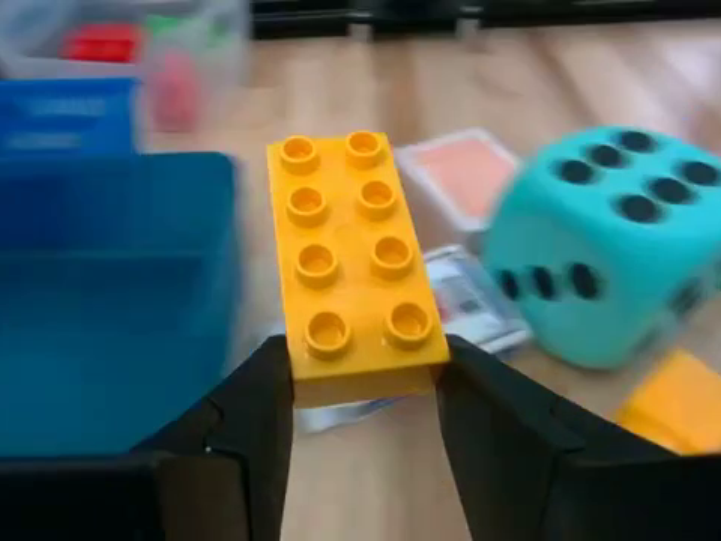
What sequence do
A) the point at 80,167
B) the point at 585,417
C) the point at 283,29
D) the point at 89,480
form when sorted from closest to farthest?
the point at 89,480, the point at 585,417, the point at 80,167, the point at 283,29

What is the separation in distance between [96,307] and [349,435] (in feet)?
0.524

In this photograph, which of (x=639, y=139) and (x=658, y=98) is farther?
(x=658, y=98)

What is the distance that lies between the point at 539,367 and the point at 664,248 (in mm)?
80

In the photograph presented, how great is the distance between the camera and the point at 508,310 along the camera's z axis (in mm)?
236

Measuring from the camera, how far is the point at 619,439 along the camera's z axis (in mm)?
64

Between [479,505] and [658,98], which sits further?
[658,98]

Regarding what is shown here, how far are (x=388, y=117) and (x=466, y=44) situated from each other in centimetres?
15.4

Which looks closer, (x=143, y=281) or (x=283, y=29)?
(x=143, y=281)

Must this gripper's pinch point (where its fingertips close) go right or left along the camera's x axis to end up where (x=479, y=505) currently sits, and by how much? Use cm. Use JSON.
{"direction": "right", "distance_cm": 1.8}

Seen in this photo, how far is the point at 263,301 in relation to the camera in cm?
26.5

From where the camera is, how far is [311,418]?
0.701ft

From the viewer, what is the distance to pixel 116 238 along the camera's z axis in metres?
0.282

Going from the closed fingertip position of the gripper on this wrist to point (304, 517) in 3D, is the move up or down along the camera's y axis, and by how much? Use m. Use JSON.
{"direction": "down", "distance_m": 0.078}

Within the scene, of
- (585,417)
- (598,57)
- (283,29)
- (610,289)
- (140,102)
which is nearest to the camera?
(585,417)

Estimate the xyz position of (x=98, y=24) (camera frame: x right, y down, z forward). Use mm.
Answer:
(-257, -241, 456)

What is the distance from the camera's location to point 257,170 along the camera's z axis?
1.142 ft

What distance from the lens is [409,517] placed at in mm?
190

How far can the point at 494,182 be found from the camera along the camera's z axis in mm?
306

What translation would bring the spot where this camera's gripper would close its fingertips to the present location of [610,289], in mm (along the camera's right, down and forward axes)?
(92, -13, 81)

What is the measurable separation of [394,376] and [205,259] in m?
0.218

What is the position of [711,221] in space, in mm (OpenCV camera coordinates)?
(127, -18, 185)

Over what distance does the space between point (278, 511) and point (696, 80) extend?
48.9 centimetres

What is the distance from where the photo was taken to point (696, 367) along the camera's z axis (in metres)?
0.200

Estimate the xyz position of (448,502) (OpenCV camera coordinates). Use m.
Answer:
(0.034, 0.092, 0.194)

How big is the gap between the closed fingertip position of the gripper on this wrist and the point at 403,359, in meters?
0.018

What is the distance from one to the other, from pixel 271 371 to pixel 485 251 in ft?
0.588
